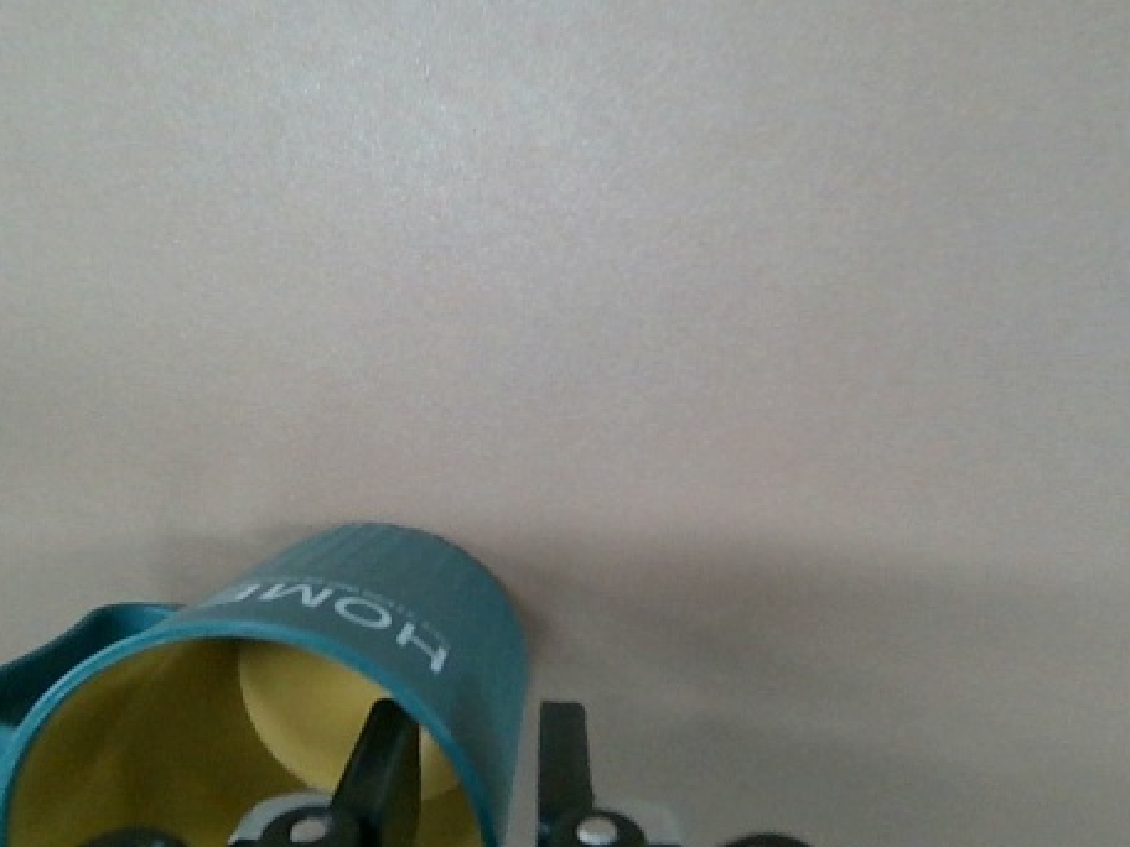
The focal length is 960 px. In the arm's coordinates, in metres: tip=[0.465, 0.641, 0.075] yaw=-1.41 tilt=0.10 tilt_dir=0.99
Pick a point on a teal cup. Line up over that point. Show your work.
Teal cup: at (370, 615)
Going straight down, the gripper lands at: (483, 758)
Offset right in the image ~ -0.020 m
Offset up in the image ~ 0.024 m
Image right, in the arm's axes = (cos(yaw), sin(yaw)) = (cos(-1.41), sin(-1.41)) = (0.160, -0.987)
Image up, in the arm's axes = (-sin(yaw), cos(yaw)) = (0.987, 0.160)
Move = offset right * image right + offset up * image up = -0.020 * (0.160, -0.987) + 0.024 * (0.987, 0.160) = (0.020, 0.024) m
Goal = tip + move = (0.465, 0.641) + (0.020, 0.024) = (0.485, 0.665) m
Length of the move = sqrt(0.020**2 + 0.024**2) = 0.031 m
Lined up before the move (within 0.02 m)? 0.031 >= 0.02, so no
